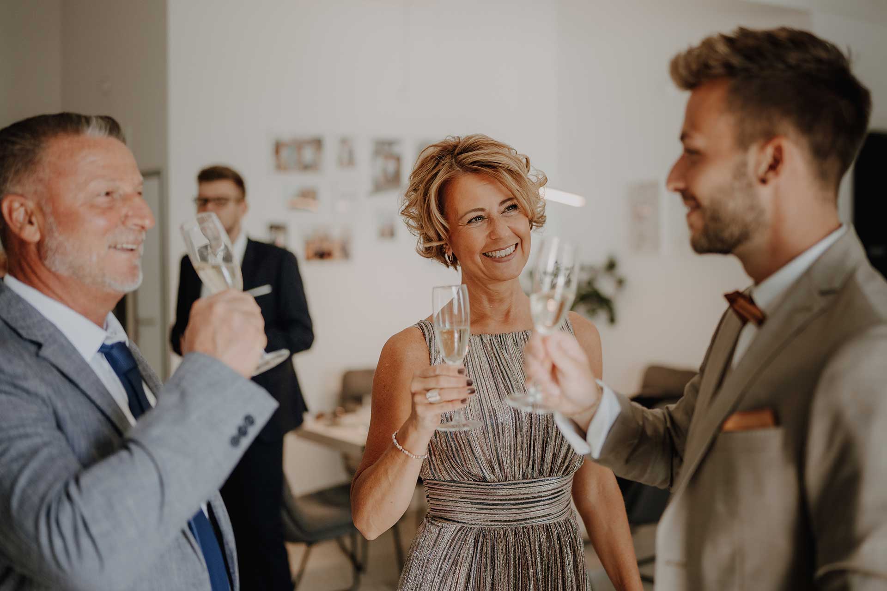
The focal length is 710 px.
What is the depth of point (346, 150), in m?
5.980
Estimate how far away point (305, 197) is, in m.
5.898
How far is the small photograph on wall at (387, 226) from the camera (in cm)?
612.5
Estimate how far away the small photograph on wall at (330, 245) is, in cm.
595.7
